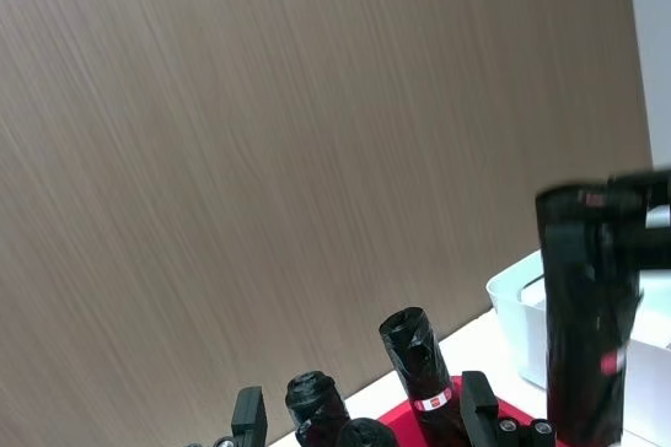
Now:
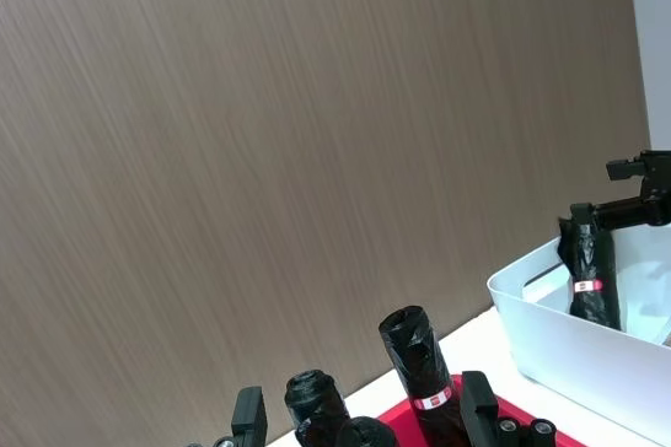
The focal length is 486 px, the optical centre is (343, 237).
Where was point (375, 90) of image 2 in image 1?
[376, 91]
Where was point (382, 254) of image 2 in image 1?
[383, 255]
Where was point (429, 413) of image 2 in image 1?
[429, 414]
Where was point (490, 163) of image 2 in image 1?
[491, 165]
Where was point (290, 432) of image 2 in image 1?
[291, 434]
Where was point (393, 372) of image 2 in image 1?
[394, 373]
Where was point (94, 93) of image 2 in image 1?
[95, 95]
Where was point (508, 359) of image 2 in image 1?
[508, 360]
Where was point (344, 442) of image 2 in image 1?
[345, 443]
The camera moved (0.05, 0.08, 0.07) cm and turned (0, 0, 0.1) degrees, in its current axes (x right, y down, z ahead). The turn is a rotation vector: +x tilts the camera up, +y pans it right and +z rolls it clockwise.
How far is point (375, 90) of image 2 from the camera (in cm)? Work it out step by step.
Same point in image 1: (376, 91)
Lens distortion: small
Corrected for the turn = (376, 91) rotated by (0, 0, -0.1) degrees = (376, 91)
Parallax in x = 376 − 375 = 1 px, too small to triangulate
Estimated depth ≈ 58.1 cm
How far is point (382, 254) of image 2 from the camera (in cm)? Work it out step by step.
Same point in image 1: (383, 255)
Lens distortion: small
Corrected for the turn = (383, 255) rotated by (0, 0, -0.1) degrees = (383, 255)
Parallax in x = 383 − 382 = 1 px, too small to triangulate
Estimated depth ≈ 61.5 cm
